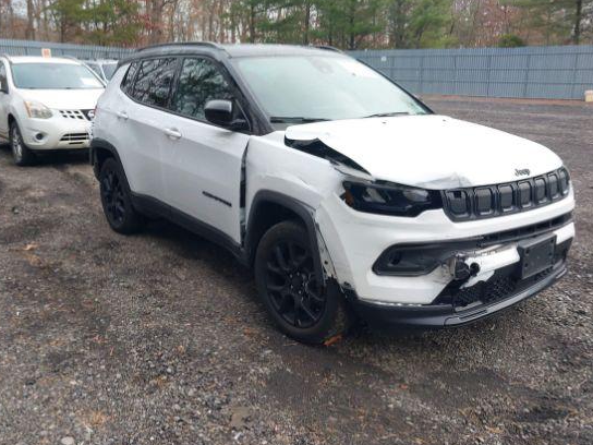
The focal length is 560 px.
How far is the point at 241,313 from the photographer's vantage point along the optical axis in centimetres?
396

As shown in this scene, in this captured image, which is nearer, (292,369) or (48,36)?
(292,369)

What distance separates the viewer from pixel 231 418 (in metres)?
2.82

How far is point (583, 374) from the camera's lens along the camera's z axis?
10.4ft

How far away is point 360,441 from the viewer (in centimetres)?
266

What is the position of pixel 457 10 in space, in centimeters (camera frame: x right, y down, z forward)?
(1376, -1814, 4812)

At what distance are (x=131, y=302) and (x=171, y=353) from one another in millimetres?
900

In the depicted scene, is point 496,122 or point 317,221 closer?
point 317,221

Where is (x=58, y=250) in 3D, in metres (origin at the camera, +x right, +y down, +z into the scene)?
(-2.22, 0.26, 5.28)

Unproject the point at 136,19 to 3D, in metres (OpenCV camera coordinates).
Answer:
(-11.11, -14.15, 39.36)

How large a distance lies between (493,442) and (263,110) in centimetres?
236

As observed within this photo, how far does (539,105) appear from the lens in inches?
868

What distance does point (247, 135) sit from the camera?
3.68 metres

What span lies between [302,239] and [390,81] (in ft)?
7.15

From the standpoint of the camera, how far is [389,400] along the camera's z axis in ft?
9.73

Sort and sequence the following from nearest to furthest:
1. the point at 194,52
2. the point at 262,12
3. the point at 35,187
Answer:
the point at 194,52
the point at 35,187
the point at 262,12

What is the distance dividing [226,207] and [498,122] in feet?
43.2

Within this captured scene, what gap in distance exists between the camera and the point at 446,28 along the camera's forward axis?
148ft

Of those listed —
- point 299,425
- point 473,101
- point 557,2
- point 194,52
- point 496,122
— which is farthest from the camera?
point 557,2

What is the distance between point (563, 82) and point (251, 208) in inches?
976

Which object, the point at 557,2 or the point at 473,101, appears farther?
the point at 557,2

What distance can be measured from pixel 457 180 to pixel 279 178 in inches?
40.9

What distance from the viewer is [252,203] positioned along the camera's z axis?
3.60 m
